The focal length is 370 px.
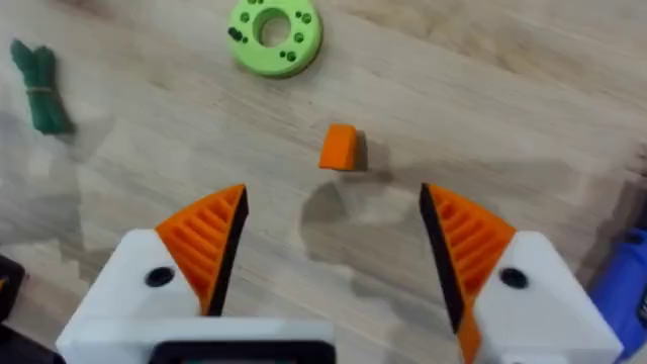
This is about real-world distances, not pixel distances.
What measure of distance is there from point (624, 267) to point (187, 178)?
0.403m

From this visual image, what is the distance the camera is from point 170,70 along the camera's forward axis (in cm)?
39.1

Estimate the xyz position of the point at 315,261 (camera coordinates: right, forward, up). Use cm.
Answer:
(-1.2, 36.7, -8.4)

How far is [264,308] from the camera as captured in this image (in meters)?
0.373

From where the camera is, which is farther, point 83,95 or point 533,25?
point 83,95

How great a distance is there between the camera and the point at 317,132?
1.209ft

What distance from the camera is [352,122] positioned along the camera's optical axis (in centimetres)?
36.4

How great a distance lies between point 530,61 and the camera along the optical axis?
0.343 meters

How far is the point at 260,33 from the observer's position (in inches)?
14.74

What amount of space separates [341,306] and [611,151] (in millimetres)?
287

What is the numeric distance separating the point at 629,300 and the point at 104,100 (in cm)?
52.4

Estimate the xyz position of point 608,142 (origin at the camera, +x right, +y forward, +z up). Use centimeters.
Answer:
(25.3, 33.3, 3.1)

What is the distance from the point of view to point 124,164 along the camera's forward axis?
395 mm

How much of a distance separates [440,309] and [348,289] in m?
0.089

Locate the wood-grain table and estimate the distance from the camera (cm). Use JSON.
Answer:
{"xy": [485, 92], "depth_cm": 34.8}

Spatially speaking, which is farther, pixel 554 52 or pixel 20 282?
pixel 20 282

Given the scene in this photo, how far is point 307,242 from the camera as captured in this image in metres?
0.368
